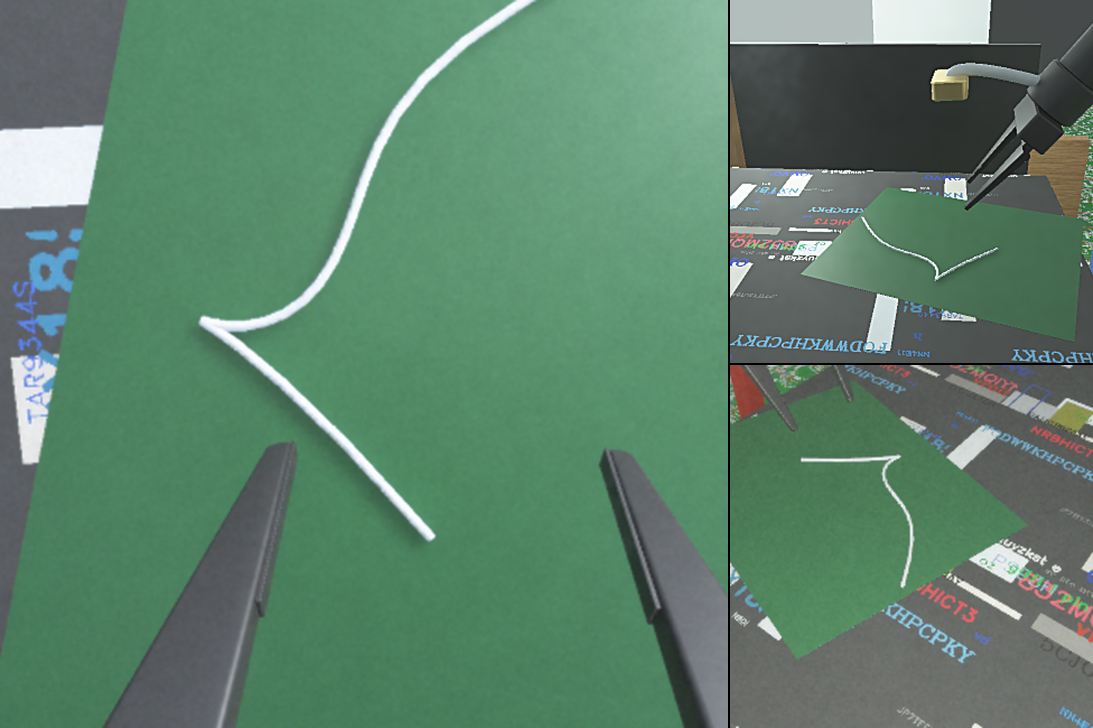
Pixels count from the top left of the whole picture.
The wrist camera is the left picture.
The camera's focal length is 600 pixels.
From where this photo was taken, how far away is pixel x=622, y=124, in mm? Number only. 222
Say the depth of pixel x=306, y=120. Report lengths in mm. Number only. 228
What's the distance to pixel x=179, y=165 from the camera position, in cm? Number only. 23.0
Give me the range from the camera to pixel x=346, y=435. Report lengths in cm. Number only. 23.0
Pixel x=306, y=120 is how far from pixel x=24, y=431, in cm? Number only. 15.6
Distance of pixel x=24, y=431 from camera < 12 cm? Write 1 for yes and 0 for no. 0
